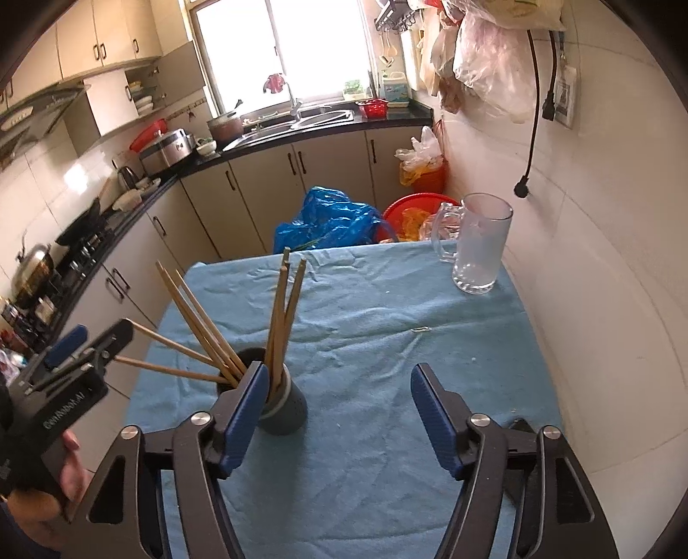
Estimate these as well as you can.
How far back from the lens is the spot at pixel <145, 152>?
[A] 214 centimeters
[B] 53 centimeters
[C] 106 centimeters
Answer:
C
How much distance separates the camera from the spot at pixel <342, 417>?
[A] 32 centimeters
[B] 164 centimeters
[C] 95 centimeters
[D] 55 centimeters
Answer:
A
Which of the two, the spot at pixel <202, 121> or the spot at pixel <345, 503>, is further from the camera?
[A] the spot at pixel <345, 503>
[B] the spot at pixel <202, 121>
Answer:
B
How far off is the spot at pixel <145, 152> from the spot at pixel <271, 271>?
[A] 271 centimeters
[B] 139 centimeters
[C] 36 centimeters
[D] 71 centimeters
Answer:
B
Please report the distance between the lens and the spot at pixel <300, 419>.
[A] 57 centimeters
[B] 202 centimeters
[C] 31 centimeters
[D] 108 centimeters
Answer:
C
Please report the distance between the lens and the spot at pixel <271, 271>.
[A] 105 centimeters
[B] 53 centimeters
[C] 27 centimeters
Answer:
B
Quick one: depth of the spot at pixel <388, 460>?
[A] 14 centimeters
[B] 27 centimeters
[C] 52 centimeters
[D] 100 centimeters
Answer:
B
